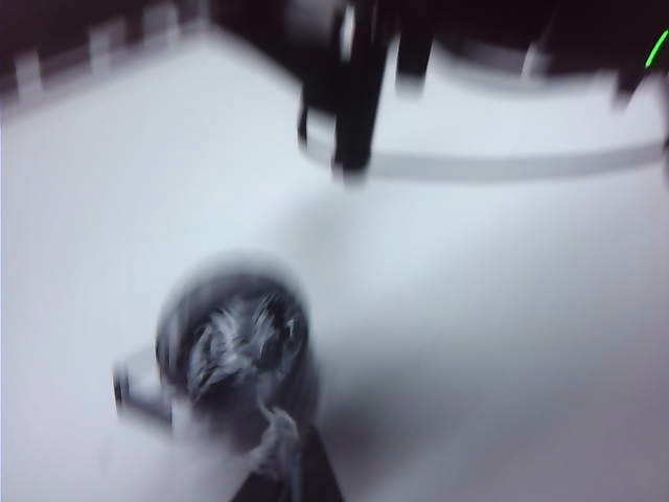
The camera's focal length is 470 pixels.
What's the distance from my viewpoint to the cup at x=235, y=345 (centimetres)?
23.7

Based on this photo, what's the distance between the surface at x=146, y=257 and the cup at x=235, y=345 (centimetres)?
16.4

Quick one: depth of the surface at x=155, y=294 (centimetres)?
34.9

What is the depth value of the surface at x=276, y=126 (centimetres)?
42.1

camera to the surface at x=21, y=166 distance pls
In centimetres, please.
40.6

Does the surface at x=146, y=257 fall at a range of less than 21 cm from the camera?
no

